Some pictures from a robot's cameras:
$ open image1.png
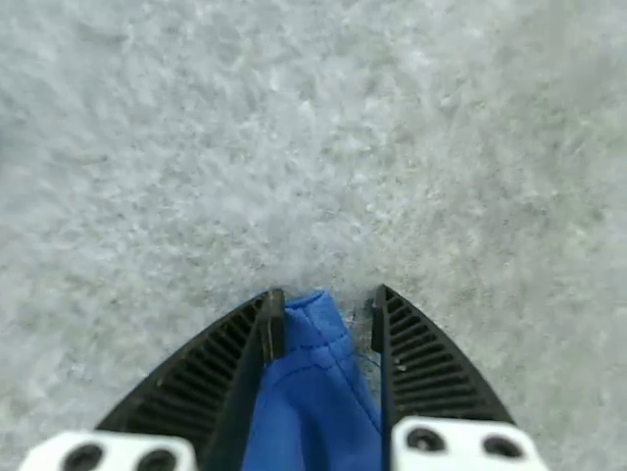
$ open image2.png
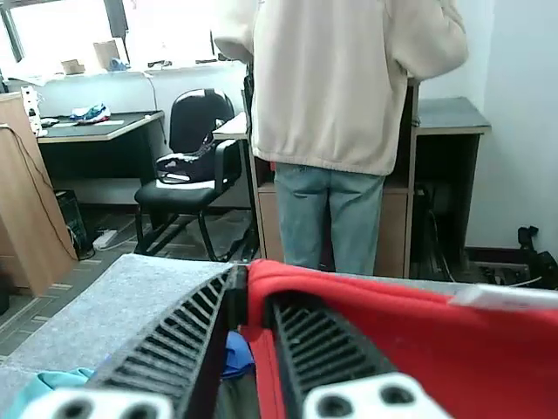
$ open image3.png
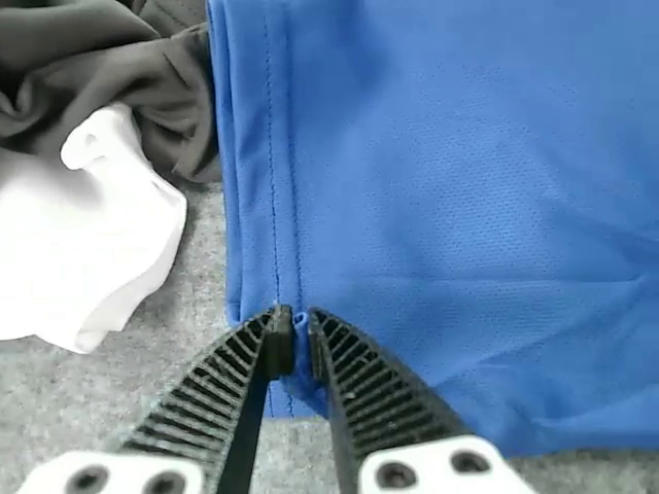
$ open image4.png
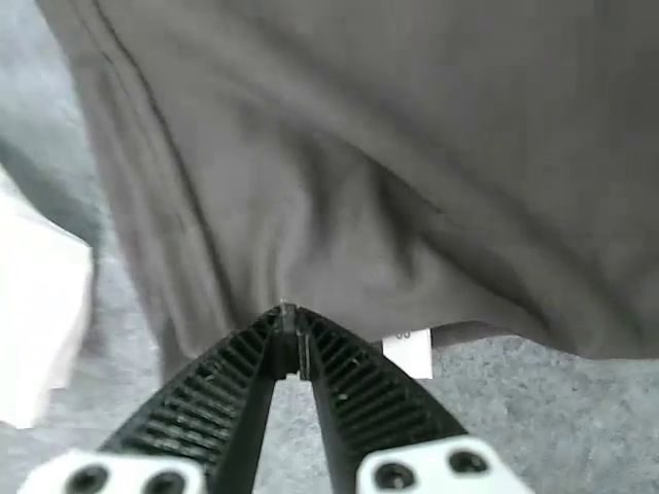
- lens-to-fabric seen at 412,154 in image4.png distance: 0.155 m
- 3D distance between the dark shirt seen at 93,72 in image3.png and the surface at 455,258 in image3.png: 0.131 m
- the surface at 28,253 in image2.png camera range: 1.885 m
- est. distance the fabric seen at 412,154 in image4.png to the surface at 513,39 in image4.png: 0.045 m
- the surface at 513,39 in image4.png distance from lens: 0.145 m
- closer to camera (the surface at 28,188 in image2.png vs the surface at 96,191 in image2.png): The surface at 28,188 in image2.png
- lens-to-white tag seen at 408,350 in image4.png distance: 0.163 m
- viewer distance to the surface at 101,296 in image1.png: 0.114 m
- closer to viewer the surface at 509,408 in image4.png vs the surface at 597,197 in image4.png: The surface at 597,197 in image4.png
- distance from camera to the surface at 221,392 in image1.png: 0.091 m
